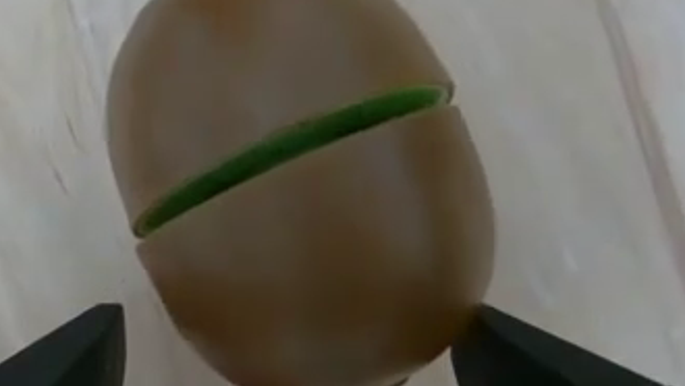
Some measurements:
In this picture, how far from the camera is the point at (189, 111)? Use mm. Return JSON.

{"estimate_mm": 91}

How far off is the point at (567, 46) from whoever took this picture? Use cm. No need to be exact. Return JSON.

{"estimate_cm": 13}

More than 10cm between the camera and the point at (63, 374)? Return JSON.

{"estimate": false}

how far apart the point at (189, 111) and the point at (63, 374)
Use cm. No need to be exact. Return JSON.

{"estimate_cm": 4}

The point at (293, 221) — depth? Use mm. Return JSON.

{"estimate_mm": 89}

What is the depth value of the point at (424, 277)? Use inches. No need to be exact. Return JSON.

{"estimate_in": 4}

